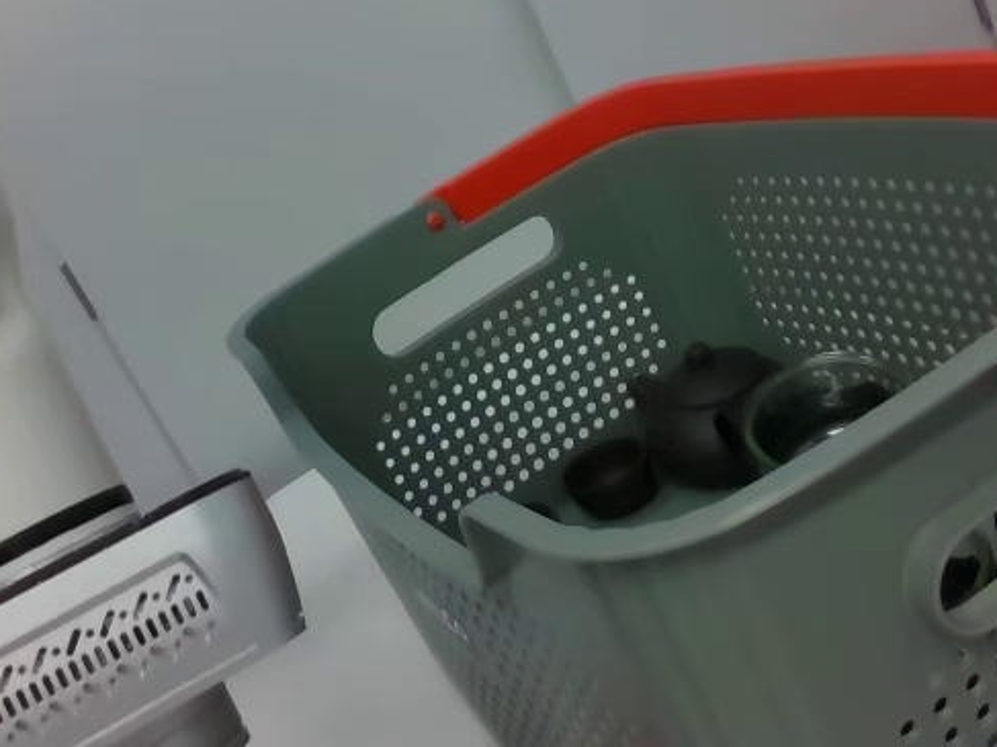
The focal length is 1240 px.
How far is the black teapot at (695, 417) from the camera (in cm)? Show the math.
Actual size ≈ 6.6 cm
Opposite edges: (681, 479), (711, 349)
Size in pixels = √((711 − 681)² + (479 − 349)²) = 133 px
Depth = focal length × actual size / size in pixels = 1240 × 6.6 / 133 = 61.5 cm
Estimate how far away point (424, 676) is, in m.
0.584
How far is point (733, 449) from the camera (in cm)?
55.7
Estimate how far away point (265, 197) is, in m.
0.838
